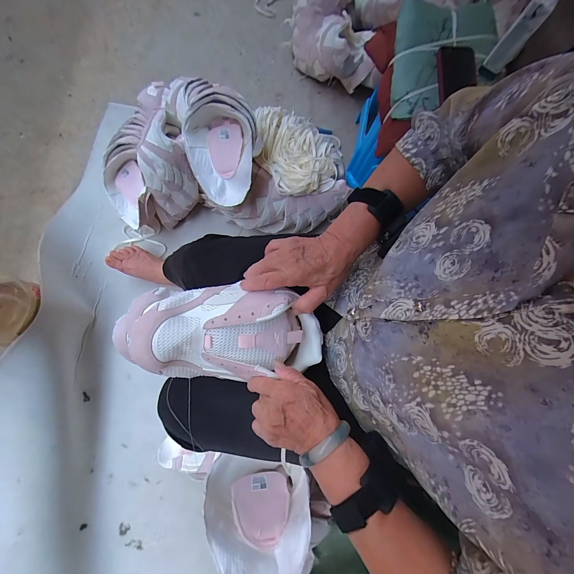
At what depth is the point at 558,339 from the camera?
0.159 metres

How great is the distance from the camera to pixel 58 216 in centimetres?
79.4

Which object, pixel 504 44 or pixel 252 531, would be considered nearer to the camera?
pixel 252 531

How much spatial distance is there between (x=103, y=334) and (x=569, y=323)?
3.022 ft

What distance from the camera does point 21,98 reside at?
982mm

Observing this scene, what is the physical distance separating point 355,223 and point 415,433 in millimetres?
225

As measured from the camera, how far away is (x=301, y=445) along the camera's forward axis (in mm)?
310

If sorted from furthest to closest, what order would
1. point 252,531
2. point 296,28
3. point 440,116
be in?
point 296,28
point 252,531
point 440,116

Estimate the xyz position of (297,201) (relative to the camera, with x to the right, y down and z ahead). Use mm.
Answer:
(27, -223, 739)

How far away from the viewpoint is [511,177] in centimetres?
21.7

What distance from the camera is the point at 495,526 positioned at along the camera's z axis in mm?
178

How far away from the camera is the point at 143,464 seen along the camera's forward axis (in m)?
0.708

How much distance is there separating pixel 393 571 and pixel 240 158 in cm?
73.1

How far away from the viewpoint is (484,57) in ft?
2.139

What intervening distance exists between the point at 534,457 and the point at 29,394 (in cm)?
83.6

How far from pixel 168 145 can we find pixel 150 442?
73.7cm

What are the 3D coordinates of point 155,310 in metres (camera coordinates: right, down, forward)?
(-0.157, 0.028, 0.338)

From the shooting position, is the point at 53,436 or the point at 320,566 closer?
the point at 320,566

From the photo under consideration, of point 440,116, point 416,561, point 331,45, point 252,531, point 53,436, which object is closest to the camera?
point 416,561

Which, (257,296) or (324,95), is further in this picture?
(324,95)

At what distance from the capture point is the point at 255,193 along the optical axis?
2.427ft

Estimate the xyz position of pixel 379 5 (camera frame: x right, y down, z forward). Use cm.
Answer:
(31.7, -96.7, 97.4)

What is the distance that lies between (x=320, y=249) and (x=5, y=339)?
0.659 metres
